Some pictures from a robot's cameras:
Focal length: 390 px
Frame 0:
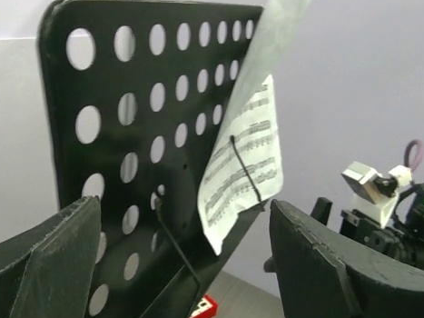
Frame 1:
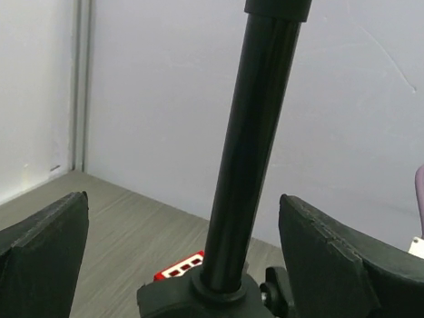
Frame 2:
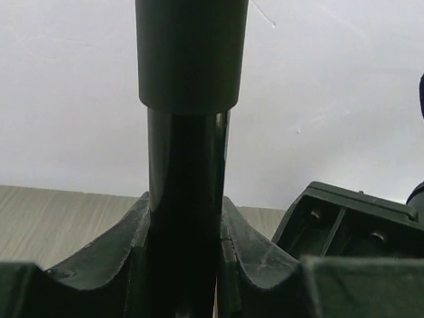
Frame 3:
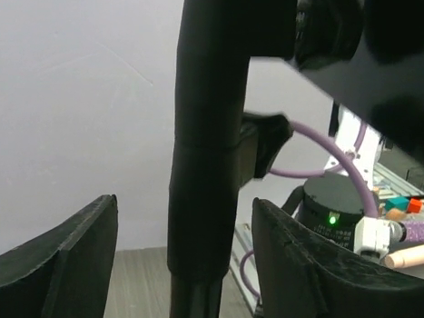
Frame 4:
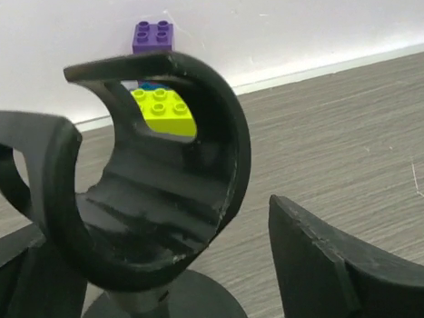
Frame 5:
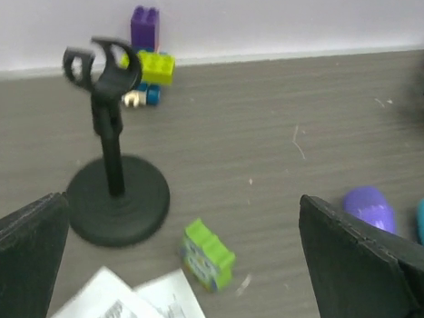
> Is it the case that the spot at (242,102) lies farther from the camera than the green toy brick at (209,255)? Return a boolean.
true
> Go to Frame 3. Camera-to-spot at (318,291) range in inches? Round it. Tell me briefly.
Estimated at 3 in.
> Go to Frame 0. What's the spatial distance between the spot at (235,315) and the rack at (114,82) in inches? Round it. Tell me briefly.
33 in or so.
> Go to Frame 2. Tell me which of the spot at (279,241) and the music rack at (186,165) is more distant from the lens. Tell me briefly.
The spot at (279,241) is more distant.
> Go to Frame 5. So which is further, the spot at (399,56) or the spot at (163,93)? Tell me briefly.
Probably the spot at (399,56).
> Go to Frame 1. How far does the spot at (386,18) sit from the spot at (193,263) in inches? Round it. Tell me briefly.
My estimate is 18 in.
